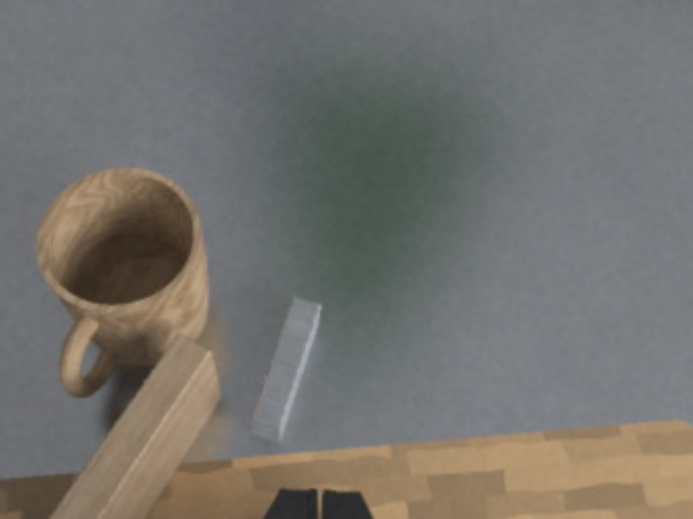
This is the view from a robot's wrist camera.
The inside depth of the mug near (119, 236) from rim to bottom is 8 cm.
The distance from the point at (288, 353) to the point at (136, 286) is 10 cm.
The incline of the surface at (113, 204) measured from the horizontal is 89°.
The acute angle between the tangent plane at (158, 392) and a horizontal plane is 0°.
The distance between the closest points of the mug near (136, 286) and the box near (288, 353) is 4 cm.
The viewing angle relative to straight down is 26°.
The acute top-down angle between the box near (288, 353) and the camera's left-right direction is 74°.
